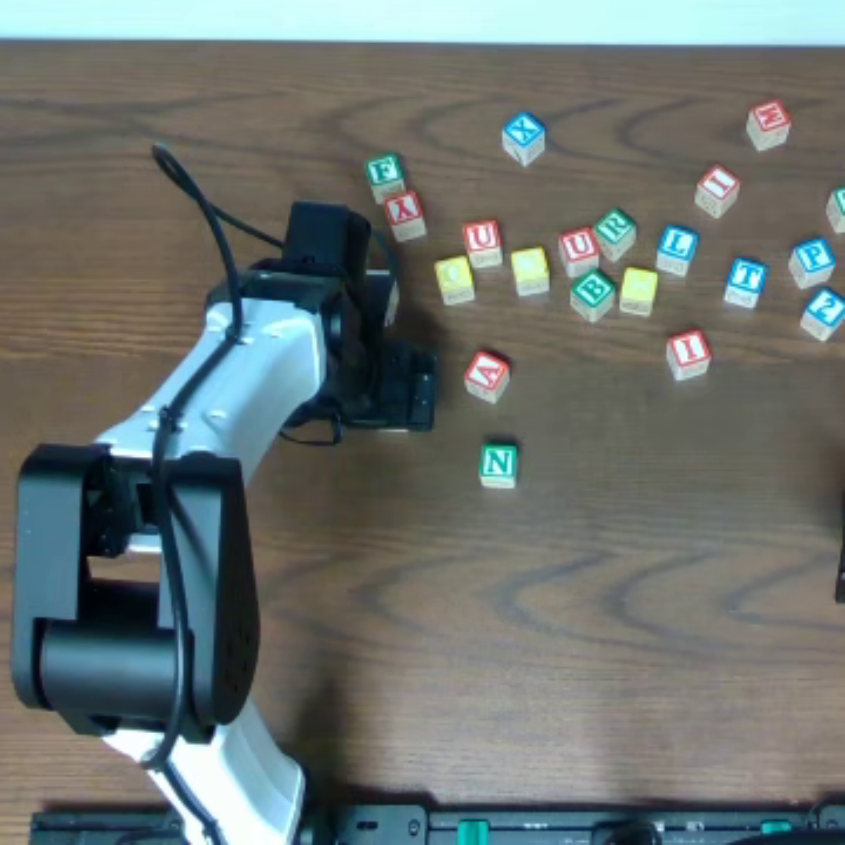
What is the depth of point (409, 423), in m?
0.846
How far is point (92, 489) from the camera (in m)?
0.495
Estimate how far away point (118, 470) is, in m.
0.488
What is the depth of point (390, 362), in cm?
83.6
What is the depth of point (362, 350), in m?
0.779
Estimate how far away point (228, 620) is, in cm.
48.3
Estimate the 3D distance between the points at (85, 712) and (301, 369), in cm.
22.4
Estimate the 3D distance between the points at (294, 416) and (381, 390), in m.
0.070
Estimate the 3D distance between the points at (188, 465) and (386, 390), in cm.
36.0
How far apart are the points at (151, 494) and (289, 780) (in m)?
0.261
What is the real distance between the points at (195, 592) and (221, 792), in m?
0.166
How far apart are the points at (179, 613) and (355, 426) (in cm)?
38.0
